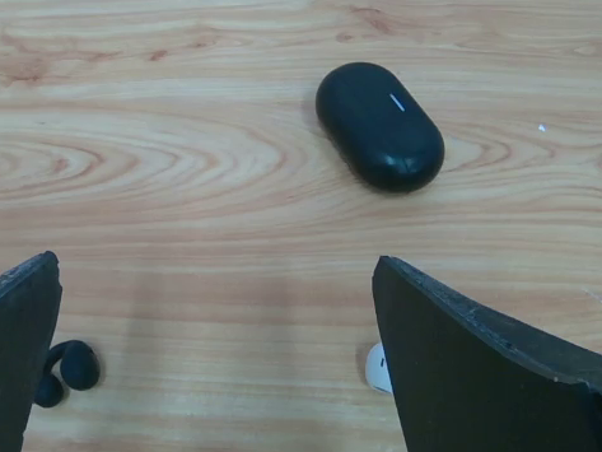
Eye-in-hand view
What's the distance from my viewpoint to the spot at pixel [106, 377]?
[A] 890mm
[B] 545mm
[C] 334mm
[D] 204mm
[D] 204mm
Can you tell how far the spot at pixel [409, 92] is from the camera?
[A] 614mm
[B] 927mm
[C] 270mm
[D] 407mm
[C] 270mm
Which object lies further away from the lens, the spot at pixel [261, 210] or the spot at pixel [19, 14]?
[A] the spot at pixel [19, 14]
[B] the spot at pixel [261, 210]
[A] the spot at pixel [19, 14]
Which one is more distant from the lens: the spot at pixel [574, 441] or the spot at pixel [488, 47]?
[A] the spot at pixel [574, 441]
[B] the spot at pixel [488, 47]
[B] the spot at pixel [488, 47]
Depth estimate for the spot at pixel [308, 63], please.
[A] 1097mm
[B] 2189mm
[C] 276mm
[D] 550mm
[C] 276mm
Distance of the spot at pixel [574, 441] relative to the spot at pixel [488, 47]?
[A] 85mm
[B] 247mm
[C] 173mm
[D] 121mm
[B] 247mm
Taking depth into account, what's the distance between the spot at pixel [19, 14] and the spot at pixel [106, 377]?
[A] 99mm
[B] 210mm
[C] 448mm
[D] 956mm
[B] 210mm
